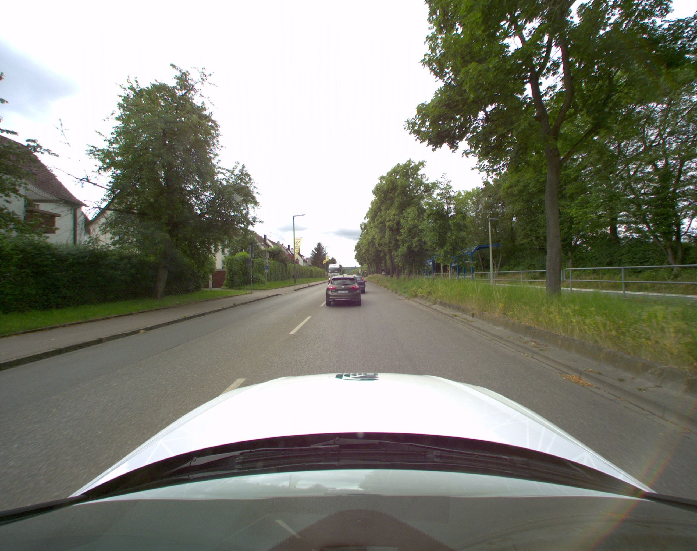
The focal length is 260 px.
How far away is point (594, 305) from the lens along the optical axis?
496cm

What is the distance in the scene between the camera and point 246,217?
16.0 m

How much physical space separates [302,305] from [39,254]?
10524mm

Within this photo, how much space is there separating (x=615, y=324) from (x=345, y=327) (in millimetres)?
5685

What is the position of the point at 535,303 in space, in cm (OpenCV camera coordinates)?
(457, 73, 655)

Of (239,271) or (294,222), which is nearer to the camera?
(239,271)

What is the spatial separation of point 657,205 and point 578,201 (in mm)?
5470

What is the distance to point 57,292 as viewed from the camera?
1121cm

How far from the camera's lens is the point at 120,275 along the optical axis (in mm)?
13562

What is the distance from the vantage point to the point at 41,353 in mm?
5520

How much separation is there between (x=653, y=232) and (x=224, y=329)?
82.2 feet

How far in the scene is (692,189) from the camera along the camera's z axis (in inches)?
651

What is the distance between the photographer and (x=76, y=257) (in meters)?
11.6

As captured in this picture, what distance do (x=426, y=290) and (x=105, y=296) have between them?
1637 centimetres

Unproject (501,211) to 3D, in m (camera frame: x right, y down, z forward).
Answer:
(18.41, -7.70, 32.48)

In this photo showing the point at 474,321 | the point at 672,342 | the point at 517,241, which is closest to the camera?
the point at 672,342

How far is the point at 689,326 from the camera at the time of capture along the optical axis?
3.57 m

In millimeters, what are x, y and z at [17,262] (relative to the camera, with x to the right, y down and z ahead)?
(-12167, -396, 9446)

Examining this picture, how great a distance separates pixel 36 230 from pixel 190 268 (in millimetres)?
8654

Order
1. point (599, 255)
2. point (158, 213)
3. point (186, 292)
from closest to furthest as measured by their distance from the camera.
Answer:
point (158, 213)
point (186, 292)
point (599, 255)

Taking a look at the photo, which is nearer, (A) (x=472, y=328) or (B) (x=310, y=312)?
(A) (x=472, y=328)

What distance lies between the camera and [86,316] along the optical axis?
29.6 ft

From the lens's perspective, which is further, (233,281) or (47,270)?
(233,281)
